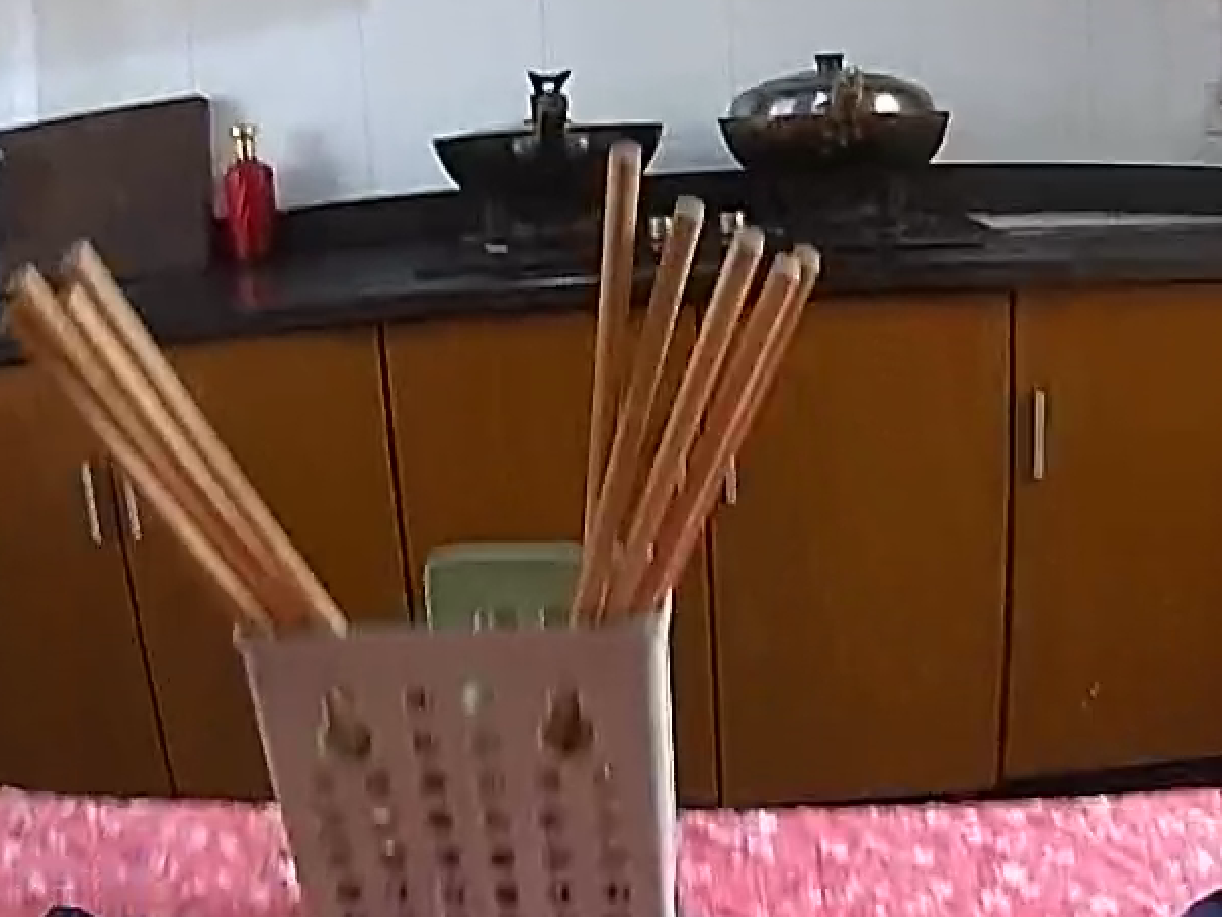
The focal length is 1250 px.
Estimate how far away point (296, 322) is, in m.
1.431
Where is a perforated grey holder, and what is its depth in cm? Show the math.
Location: (478, 794)
Edges: (285, 823), (675, 806)
Span in pixels = √((675 - 285)² + (823 - 806)²) = 390 px
Physical span ≈ 12.7 cm
Depth = focal length × physical span / span in pixels = 1250 × 12.7 / 390 = 40.7 cm
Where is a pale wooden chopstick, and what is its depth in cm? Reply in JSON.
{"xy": [300, 594], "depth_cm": 35.6}
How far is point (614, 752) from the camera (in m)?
0.372
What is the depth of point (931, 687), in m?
1.576
